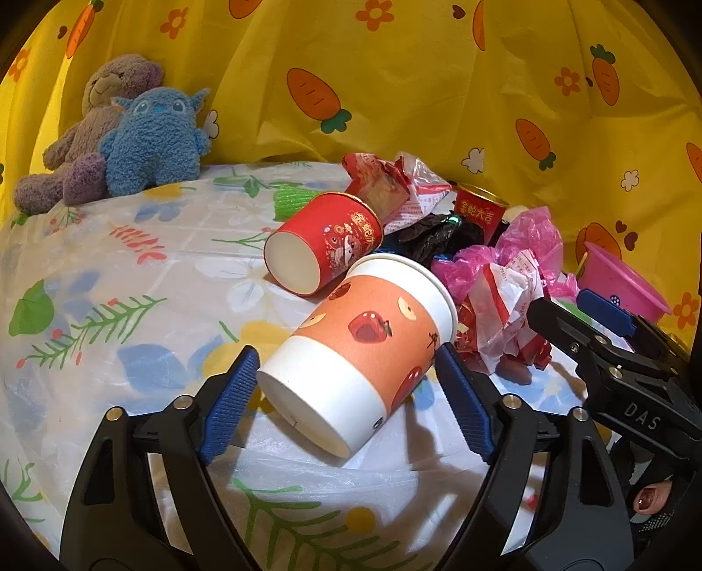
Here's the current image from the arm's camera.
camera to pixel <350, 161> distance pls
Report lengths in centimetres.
Approx. 26.2 cm.

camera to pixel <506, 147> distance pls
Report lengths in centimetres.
Approx. 52.8 cm.

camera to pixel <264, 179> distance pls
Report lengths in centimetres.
Approx. 39.8 cm.

